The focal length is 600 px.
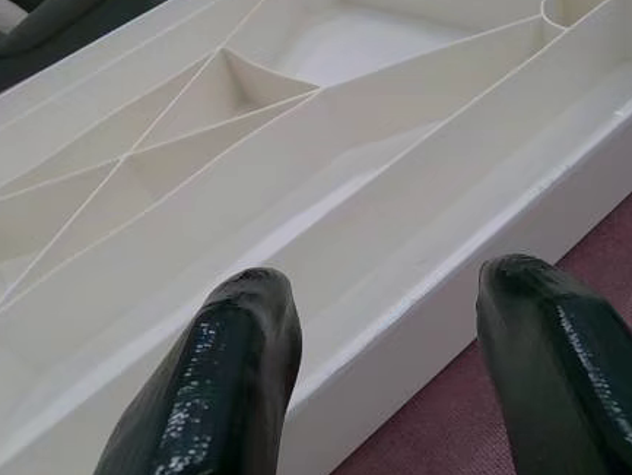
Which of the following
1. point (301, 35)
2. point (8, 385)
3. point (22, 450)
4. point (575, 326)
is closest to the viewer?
point (575, 326)

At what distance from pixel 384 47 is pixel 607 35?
122 millimetres

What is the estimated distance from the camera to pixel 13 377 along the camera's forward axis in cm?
19.5

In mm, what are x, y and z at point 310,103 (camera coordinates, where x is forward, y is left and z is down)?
(214, 2, -48)

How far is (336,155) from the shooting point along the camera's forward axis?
22.6cm

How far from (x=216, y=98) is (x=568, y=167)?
186mm

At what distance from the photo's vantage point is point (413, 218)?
0.595 feet

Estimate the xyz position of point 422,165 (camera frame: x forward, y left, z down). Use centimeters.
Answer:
(17.5, -3.2, -2.1)

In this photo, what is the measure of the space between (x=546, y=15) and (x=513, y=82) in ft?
0.167

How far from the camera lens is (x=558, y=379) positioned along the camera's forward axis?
2.59 inches

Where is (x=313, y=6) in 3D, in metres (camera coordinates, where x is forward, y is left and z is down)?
(0.359, 0.001, -0.140)

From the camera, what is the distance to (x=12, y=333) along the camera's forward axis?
19.2 centimetres

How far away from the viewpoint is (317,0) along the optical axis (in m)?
0.359

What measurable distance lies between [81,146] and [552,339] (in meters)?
0.266

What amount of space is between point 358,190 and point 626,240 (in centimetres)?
7.6

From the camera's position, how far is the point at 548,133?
19.7 cm

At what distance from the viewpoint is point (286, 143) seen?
21.6 centimetres

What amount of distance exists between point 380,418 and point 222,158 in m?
0.107

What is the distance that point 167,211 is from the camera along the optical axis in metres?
0.204

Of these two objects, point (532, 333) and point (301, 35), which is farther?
point (301, 35)

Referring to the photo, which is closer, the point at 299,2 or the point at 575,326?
the point at 575,326

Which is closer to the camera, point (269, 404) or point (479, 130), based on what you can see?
point (269, 404)

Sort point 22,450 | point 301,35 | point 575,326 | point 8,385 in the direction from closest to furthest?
point 575,326 → point 22,450 → point 8,385 → point 301,35
